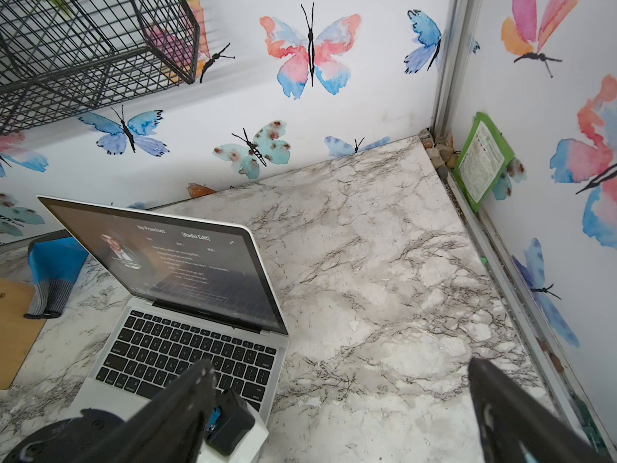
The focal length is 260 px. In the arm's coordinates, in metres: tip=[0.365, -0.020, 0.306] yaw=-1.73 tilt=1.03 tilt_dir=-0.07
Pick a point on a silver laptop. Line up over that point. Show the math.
Silver laptop: pixel (202, 308)
Spot straight below the gripper: (368, 396)
Error right in the image ≈ -0.252 m
Error up in the image ≈ 0.106 m
Image right, in the arm's axes = (cos(yaw), sin(yaw)) = (cos(-1.73), sin(-1.73)) = (-0.159, -0.987)
Image up, in the arm's axes = (-sin(yaw), cos(yaw)) = (0.987, -0.159)
Move = error right × image right + error up × image up = -0.252 × (-0.159, -0.987) + 0.106 × (0.987, -0.159) = (0.145, 0.232) m
Target = tip + move = (0.365, -0.020) + (0.145, 0.232) = (0.510, 0.212) m
Length of the move = √(0.145² + 0.232²) = 0.274 m
Lined up before moving (within 0.02 m)? 0.274 ≥ 0.02, so no
